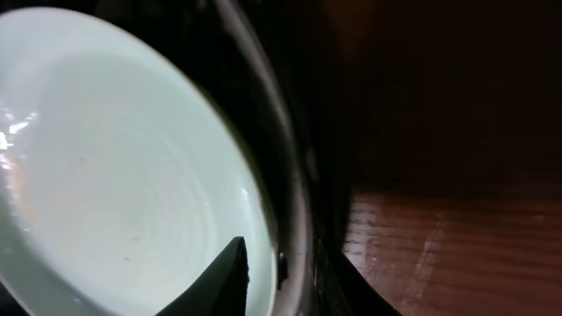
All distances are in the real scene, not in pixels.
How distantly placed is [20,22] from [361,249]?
0.611ft

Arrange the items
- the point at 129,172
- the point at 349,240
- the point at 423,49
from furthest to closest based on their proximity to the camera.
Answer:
1. the point at 129,172
2. the point at 349,240
3. the point at 423,49

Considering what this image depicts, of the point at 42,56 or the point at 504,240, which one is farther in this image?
the point at 42,56

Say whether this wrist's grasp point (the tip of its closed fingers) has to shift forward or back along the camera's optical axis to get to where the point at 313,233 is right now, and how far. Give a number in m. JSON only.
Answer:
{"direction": "forward", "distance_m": 0.022}

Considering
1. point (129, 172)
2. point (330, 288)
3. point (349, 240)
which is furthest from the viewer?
point (129, 172)

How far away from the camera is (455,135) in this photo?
0.097m

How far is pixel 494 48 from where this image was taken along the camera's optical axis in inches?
3.43

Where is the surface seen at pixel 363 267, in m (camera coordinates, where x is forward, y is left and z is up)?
(0.122, -0.037, -0.048)

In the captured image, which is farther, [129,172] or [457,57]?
[129,172]

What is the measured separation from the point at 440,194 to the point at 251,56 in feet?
0.285

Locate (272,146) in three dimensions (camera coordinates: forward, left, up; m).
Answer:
(0.115, 0.002, 0.004)

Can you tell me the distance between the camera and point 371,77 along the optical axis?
0.329 ft

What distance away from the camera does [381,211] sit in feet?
0.370

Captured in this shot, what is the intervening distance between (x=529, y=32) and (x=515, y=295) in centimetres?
9.3

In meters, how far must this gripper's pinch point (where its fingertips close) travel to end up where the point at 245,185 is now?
0.039

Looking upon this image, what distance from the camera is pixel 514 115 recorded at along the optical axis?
90 mm

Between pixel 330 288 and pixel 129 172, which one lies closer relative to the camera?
pixel 330 288

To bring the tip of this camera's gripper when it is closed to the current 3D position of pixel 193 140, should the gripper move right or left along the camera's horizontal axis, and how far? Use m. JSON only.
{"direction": "left", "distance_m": 0.038}

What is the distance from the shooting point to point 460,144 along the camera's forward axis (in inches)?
3.84

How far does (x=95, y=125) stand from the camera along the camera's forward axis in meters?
0.142

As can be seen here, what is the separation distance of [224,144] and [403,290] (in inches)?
3.86

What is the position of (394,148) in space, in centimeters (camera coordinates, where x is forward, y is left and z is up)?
(10.5, -4.3, 0.3)

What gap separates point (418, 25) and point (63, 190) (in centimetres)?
18.9

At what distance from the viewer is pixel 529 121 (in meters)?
0.090

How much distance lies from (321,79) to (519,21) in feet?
0.199

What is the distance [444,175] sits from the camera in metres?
0.102

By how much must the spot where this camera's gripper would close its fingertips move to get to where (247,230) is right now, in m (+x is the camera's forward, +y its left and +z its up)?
(0.032, 0.014, 0.002)
